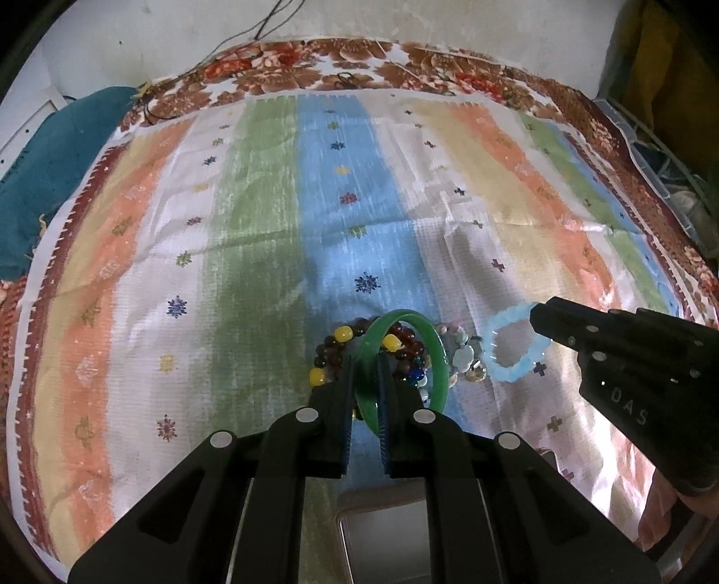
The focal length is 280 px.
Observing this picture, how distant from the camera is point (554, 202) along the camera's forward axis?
352mm

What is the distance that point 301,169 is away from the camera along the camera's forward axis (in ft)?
1.061

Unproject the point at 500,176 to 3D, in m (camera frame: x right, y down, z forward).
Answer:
(0.207, -0.183, 0.354)

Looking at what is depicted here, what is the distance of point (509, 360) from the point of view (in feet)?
0.725

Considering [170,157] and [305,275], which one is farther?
[170,157]

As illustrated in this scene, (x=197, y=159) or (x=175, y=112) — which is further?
(x=175, y=112)

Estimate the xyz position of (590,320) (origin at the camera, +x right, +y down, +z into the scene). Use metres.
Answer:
(0.118, 0.012, 0.108)

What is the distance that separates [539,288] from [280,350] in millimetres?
271

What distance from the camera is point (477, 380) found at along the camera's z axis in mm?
213

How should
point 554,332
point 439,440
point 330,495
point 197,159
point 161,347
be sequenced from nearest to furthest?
point 439,440 < point 554,332 < point 330,495 < point 161,347 < point 197,159

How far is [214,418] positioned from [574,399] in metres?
0.323

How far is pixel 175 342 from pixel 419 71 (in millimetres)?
768

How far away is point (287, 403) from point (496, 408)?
17.2 centimetres

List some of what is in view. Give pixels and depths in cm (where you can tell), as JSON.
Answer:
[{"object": "light blue bracelet", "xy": [503, 373]}, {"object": "floral blanket", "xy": [359, 67], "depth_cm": 51.3}, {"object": "green bangle", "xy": [422, 332]}, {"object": "striped pastel cloth", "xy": [314, 215], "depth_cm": 28.7}, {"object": "teal cloth", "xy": [45, 179]}]

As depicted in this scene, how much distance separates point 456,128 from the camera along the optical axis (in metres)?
0.420

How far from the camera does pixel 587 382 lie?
76mm

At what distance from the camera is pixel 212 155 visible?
0.329 meters

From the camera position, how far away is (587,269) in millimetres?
287
